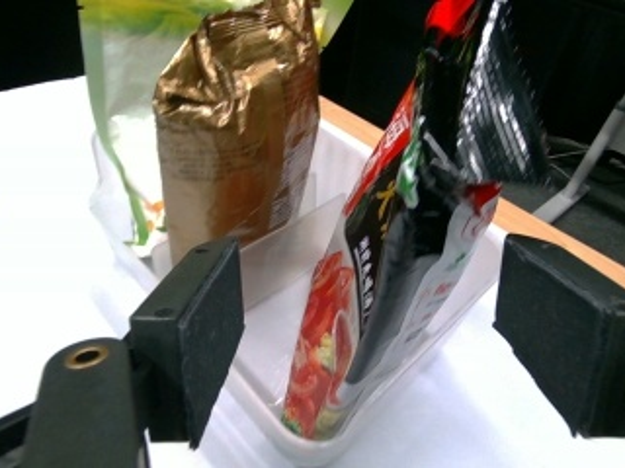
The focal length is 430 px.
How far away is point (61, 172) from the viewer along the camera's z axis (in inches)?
14.90

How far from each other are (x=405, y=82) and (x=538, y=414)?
153.8 cm

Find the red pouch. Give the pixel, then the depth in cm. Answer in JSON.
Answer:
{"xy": [409, 234], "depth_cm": 10.6}

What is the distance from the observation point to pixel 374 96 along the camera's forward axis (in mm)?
1708

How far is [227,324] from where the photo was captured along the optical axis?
0.089 metres

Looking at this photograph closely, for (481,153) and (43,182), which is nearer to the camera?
(481,153)

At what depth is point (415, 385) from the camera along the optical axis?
0.258 meters

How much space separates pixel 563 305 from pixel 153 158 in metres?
0.250

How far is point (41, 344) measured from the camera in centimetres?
25.9

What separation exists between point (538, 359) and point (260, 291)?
21.8 cm

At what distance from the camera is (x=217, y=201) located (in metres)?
0.193

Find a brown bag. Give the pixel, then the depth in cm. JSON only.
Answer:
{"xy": [237, 127], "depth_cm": 17.4}

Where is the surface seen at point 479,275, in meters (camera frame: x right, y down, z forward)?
(0.093, 0.023, 0.232)

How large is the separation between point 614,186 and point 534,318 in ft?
6.627

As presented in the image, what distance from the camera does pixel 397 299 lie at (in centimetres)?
11.8

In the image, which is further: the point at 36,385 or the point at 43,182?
the point at 43,182

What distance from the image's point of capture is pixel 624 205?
1.594 m

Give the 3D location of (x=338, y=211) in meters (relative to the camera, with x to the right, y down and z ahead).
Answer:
(0.019, -0.016, 0.296)

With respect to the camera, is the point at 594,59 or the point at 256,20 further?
the point at 594,59
